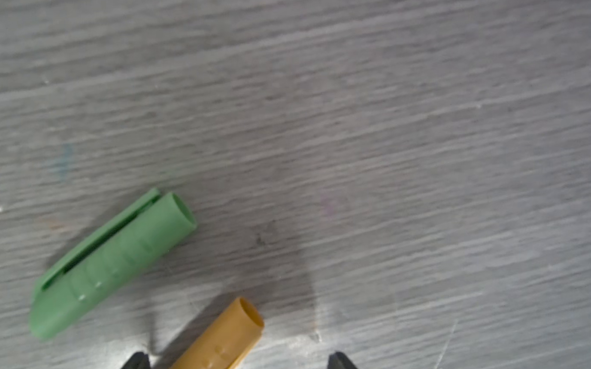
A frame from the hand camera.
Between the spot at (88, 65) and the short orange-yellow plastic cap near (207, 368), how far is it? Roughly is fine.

About 9 cm

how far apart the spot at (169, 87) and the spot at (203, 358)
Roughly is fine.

About 8 cm

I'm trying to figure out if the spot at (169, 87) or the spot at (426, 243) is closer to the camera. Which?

The spot at (169, 87)

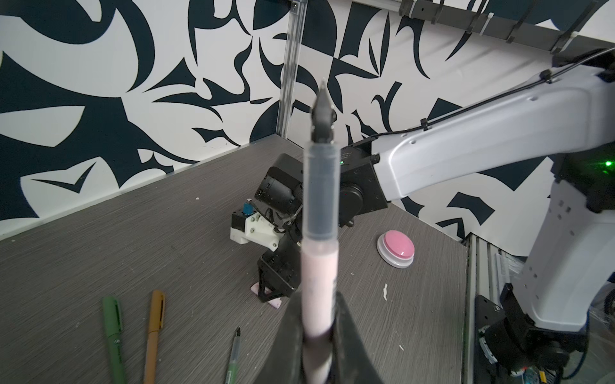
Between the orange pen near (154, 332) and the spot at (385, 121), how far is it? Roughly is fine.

About 67 cm

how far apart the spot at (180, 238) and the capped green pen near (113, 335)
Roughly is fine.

About 16 cm

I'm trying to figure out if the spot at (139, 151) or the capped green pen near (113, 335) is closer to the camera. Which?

The capped green pen near (113, 335)

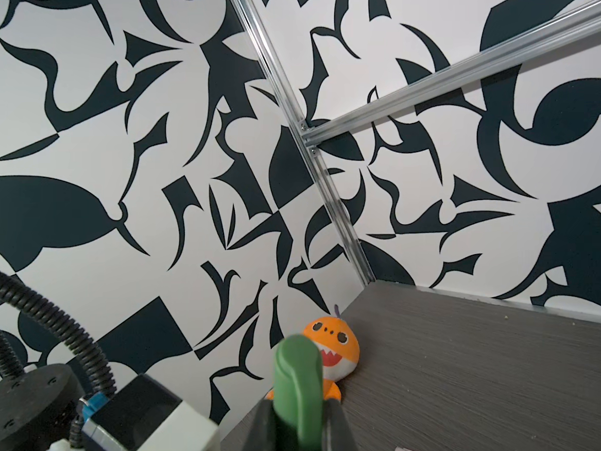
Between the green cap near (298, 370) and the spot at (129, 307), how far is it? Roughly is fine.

About 70 cm

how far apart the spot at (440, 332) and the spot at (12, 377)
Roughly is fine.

About 65 cm

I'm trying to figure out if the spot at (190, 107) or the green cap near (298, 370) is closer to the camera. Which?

The green cap near (298, 370)

